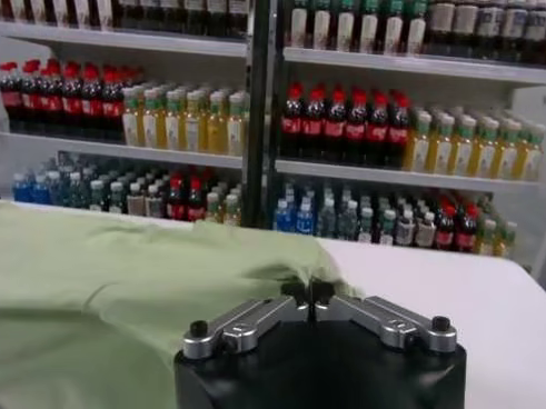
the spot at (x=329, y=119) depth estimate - 1.20 m
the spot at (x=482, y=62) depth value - 1.10 m
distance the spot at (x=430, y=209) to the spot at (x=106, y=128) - 1.20 m
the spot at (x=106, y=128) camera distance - 1.31 m
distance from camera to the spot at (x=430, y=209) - 1.33 m
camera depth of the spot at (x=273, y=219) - 1.32 m
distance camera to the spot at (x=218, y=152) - 1.28 m
